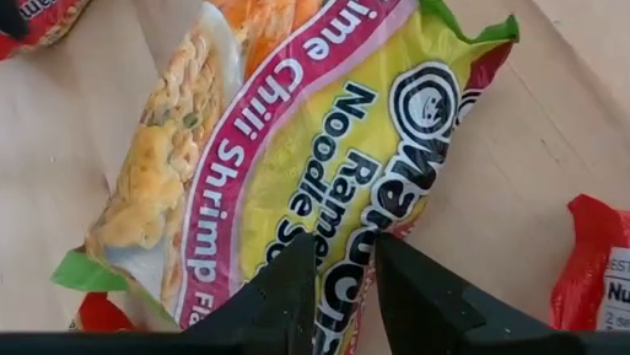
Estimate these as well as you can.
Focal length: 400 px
What is the depth value of the point at [215, 86]? Answer in a sentence.
=> Its depth is about 0.119 meters.
Give me the depth of the point at [539, 220]. Tell me briefly.
=> 0.120 meters.
Tell me the distance from the viewpoint to the point at [42, 47]. Tell me briefly.
=> Approximately 0.229 meters.
At what distance from the camera does the point at [157, 324] appear? Answer in a sentence.
=> That's 0.163 meters.
please estimate depth for the point at [525, 73]
Answer in a sentence.
=> The camera is 0.129 meters from the point at [525, 73].
What distance is the point at [159, 86] from the camera at? Answer in a sentence.
=> Its depth is about 0.130 meters.
Can you tell how far the point at [249, 253] is from the camera? Tell me briefly.
=> 0.111 meters from the camera.
Measure the straight-line distance from the point at [159, 86] to the point at [249, 253]. Answer in a sentence.
=> The distance is about 0.063 meters.
